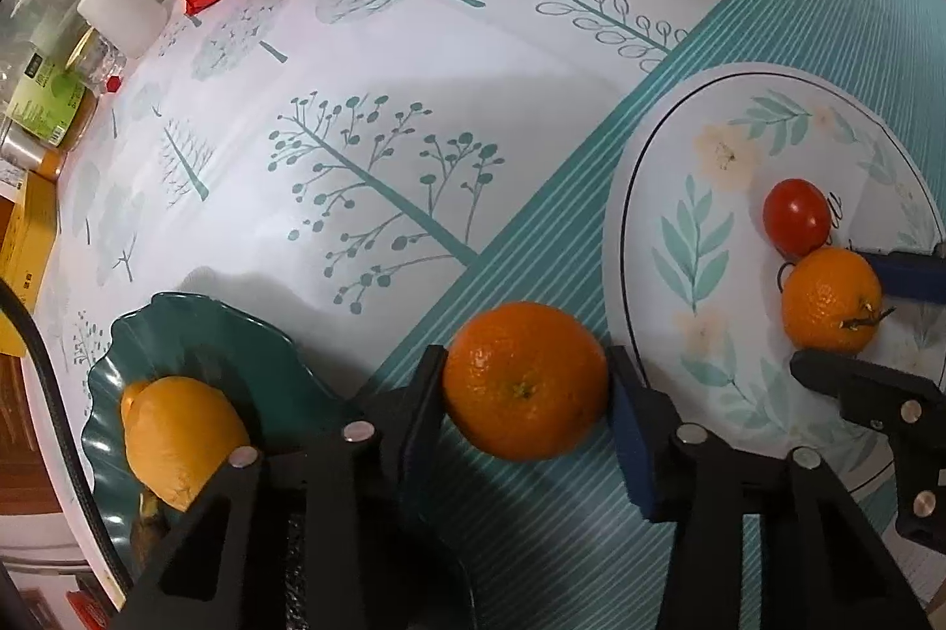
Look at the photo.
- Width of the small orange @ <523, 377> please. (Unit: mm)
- Somewhere near 43 mm.
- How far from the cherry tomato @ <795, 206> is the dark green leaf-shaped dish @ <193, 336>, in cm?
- 22.8 cm
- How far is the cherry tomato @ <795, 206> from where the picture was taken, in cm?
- 11.3 cm.
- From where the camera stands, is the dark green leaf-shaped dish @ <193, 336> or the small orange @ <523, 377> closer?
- That would be the small orange.
